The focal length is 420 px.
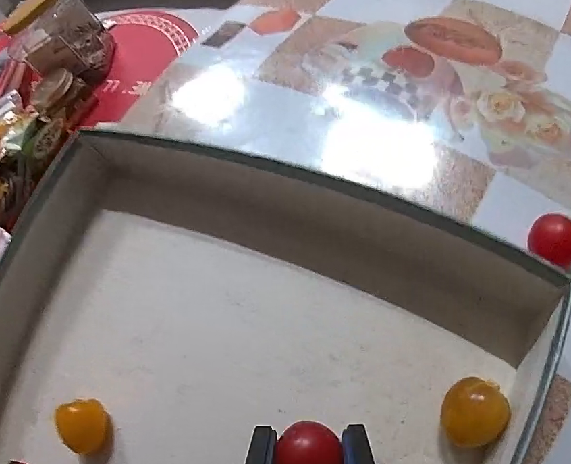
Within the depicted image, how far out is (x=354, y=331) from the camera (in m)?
0.137

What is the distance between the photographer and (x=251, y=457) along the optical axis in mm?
92

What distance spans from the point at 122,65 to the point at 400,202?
635 mm

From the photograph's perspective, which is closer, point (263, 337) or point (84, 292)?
point (263, 337)

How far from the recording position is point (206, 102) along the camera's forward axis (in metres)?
0.213

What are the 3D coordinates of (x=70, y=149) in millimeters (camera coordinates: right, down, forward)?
(-100, -44, 176)

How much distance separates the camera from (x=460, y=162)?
0.525ft

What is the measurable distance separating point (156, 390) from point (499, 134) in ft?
0.578

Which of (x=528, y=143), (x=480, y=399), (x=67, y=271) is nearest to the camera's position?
(x=480, y=399)

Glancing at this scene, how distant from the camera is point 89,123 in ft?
1.841

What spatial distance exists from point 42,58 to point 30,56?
0.023 meters

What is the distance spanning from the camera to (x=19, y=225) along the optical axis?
0.529ft

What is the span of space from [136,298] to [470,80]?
0.596ft

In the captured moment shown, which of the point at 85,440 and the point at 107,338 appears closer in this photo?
the point at 85,440

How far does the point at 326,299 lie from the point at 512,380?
0.071 metres

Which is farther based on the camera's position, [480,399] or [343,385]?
[343,385]

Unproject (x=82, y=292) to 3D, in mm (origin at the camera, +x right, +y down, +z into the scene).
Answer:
(-94, 24, 175)

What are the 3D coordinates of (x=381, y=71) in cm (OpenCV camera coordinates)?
(4.5, -8.1, 19.2)

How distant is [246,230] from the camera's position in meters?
0.165

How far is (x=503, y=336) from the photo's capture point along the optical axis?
0.123 m

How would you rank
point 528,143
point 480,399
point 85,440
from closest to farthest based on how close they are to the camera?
1. point 480,399
2. point 85,440
3. point 528,143

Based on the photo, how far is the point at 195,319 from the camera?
153mm

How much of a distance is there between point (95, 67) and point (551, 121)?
2.104 feet
